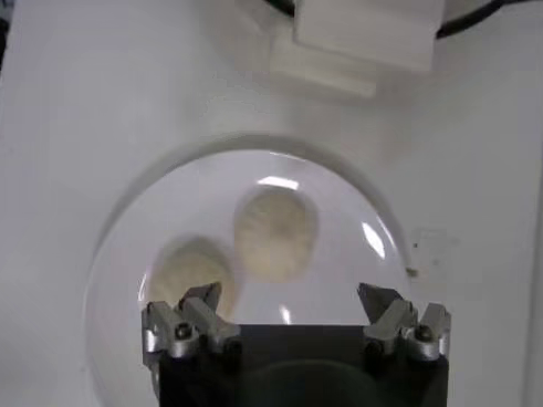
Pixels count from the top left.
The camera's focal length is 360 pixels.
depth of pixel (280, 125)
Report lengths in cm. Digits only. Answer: 36.4
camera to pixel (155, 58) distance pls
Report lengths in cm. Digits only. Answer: 35.2
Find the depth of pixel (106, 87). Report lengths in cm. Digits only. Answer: 34.5
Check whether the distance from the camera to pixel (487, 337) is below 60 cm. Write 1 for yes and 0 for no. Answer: 1
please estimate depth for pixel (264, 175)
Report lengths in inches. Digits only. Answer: 13.3
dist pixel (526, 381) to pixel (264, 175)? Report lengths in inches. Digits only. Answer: 14.4
